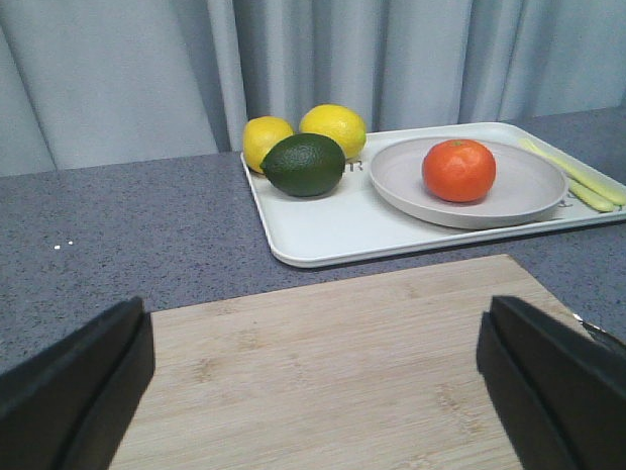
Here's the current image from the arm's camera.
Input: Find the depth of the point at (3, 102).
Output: Somewhere near 51.7cm.
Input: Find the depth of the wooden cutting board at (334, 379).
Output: Somewhere near 29.4cm.
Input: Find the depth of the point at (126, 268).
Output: Somewhere near 41.0cm.
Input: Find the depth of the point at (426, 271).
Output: Somewhere near 38.5cm.
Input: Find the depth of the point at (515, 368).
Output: Somewhere near 10.1cm.
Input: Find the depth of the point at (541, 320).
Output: Somewhere near 9.7cm.
